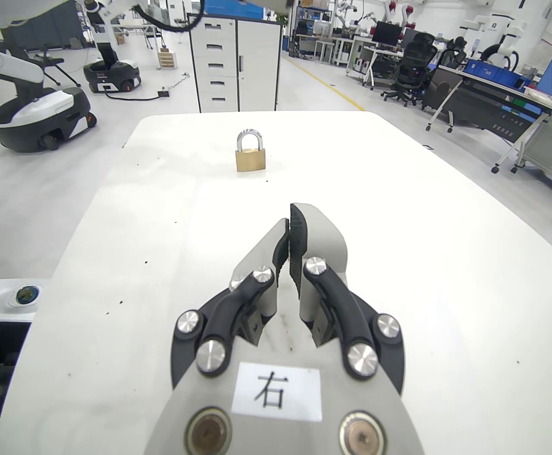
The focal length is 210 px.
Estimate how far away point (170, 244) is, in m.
0.216
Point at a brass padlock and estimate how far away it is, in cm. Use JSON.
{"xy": [248, 158], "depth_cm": 31.3}
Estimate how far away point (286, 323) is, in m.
0.160
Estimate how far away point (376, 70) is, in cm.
410.2
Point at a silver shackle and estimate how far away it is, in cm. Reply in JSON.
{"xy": [255, 133], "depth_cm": 29.5}
